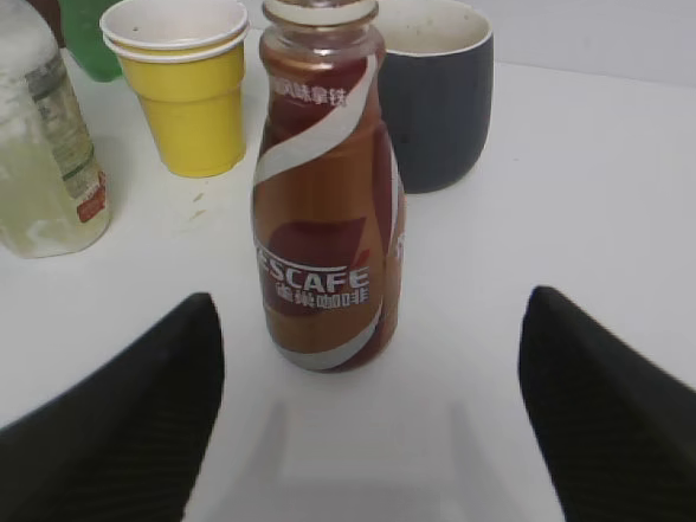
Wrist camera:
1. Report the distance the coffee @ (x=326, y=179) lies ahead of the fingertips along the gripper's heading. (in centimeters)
Roughly 6.1 cm.
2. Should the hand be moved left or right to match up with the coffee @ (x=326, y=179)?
I'd say left.
